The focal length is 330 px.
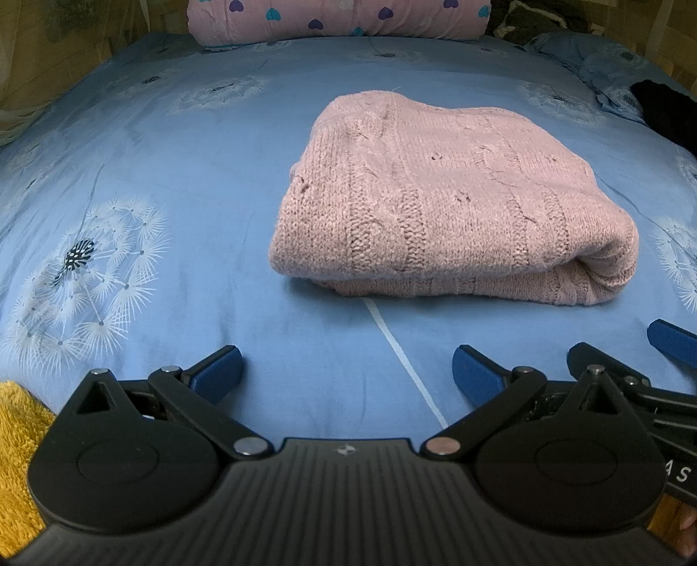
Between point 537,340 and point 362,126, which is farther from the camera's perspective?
point 362,126

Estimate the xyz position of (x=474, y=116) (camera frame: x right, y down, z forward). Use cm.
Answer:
(9.8, -12.4, 21.9)

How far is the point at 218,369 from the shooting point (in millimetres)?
117

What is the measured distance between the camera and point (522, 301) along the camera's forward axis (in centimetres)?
16.4

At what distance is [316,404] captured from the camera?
0.133 meters

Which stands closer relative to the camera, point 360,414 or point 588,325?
point 360,414

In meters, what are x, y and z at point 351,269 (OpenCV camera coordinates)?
(0.001, -0.002, 0.132)

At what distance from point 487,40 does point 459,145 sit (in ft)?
3.292

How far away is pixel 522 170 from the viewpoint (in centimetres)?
15.8

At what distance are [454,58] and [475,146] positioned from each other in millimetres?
583

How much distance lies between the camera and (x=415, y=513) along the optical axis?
0.041 metres

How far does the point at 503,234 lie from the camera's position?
5.02 inches

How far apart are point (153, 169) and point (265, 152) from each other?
0.131 m

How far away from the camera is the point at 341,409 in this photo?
0.433 ft

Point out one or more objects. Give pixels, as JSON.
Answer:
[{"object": "pale pink cable-knit sweater", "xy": [453, 205]}, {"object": "fuzzy mustard-yellow fabric", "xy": [18, 449]}]

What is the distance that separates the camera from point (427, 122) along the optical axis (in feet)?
0.696

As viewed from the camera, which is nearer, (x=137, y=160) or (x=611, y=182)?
(x=611, y=182)

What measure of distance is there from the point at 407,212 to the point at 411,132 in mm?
93
